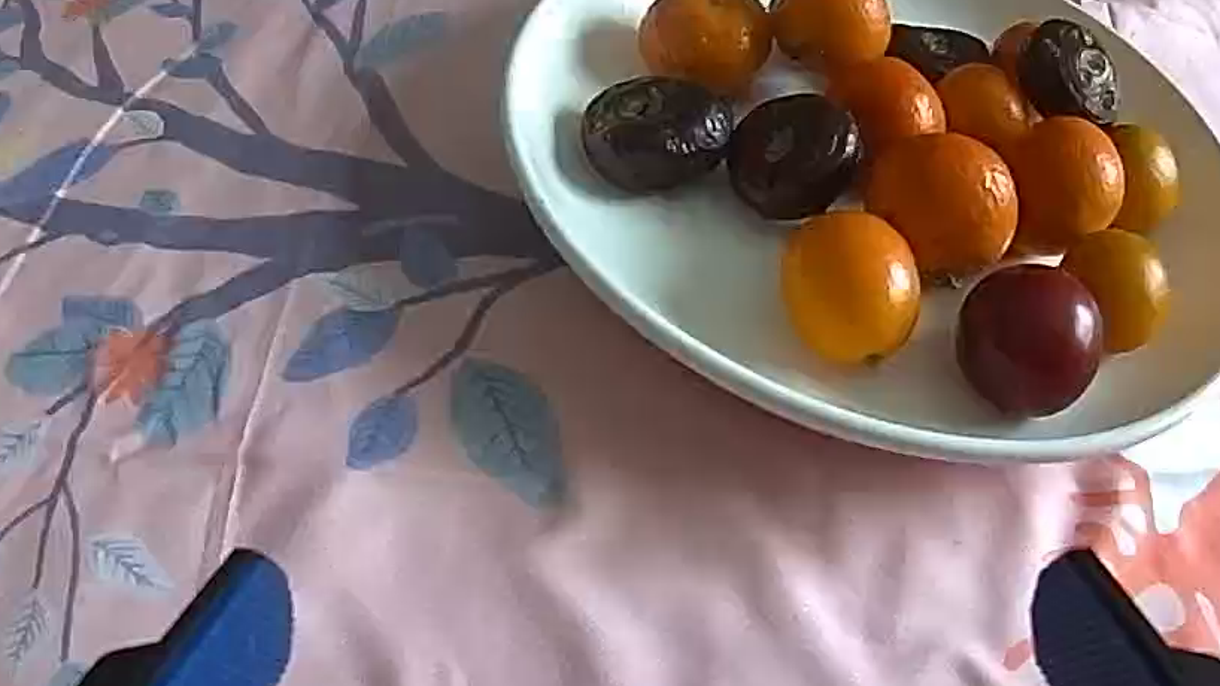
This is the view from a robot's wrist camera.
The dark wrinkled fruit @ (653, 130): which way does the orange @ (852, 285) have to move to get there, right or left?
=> left
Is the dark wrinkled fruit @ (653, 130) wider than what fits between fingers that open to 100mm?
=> no
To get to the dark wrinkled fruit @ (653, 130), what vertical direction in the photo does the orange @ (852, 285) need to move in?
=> up
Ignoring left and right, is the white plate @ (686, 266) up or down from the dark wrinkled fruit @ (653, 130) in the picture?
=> down
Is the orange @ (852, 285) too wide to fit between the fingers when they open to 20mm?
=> yes
